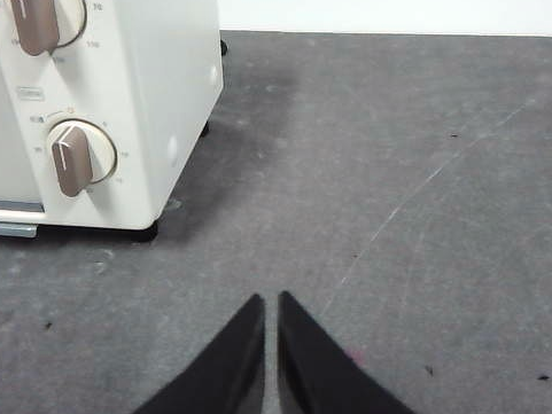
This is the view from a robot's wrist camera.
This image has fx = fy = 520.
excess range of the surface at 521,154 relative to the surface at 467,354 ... 157 millimetres
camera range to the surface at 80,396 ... 240 millimetres
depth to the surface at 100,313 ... 280 millimetres
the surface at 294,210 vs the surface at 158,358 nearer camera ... The surface at 158,358
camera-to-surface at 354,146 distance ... 428 millimetres
